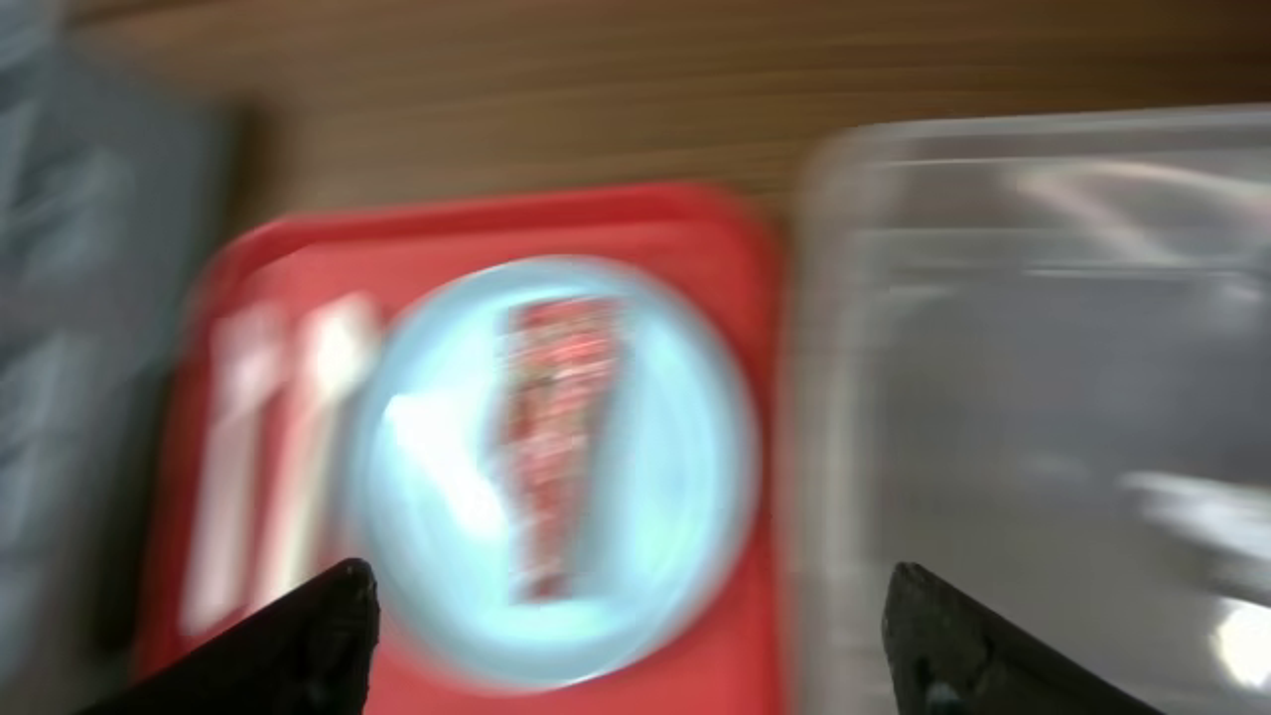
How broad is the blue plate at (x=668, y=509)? My estimate is 18.9 cm.
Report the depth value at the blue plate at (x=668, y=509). Depth: 27.1 cm.
